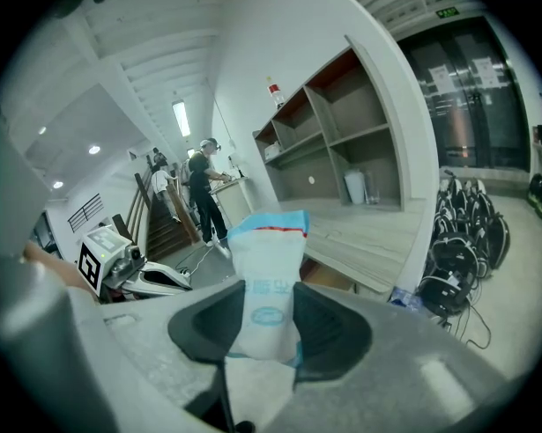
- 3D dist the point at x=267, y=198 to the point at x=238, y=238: 1.496 m.
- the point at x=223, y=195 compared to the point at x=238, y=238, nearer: The point at x=238, y=238.
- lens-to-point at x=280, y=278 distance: 0.106 m.
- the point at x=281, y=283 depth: 0.104 m.
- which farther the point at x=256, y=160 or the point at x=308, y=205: The point at x=256, y=160.
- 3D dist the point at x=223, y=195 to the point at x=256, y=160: 0.537 m.
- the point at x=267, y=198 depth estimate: 1.601 m.
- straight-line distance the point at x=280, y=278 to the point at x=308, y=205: 0.700 m.
